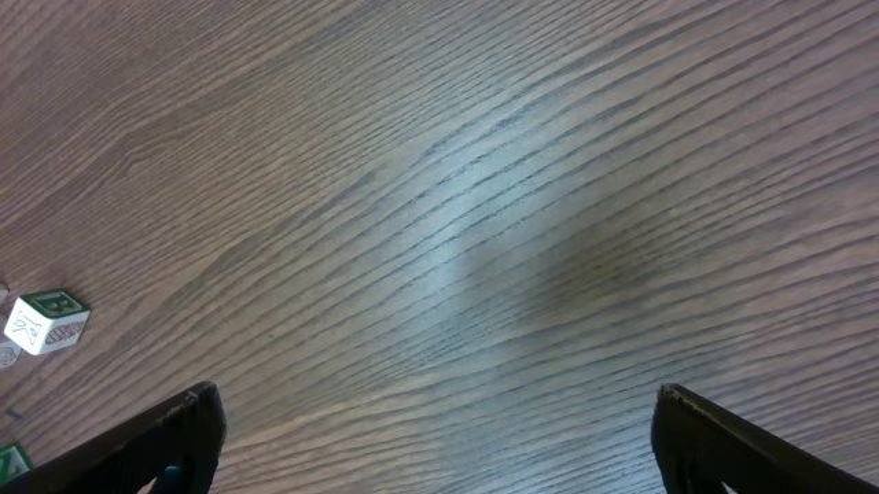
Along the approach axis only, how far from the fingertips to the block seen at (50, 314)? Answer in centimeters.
17.4 cm.
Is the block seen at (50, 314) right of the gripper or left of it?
Left.
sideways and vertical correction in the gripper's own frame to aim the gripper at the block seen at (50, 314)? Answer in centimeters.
25.8 cm left, then 9.3 cm down.
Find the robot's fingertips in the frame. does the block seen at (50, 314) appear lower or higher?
Higher.
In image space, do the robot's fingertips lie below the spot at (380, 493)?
No.
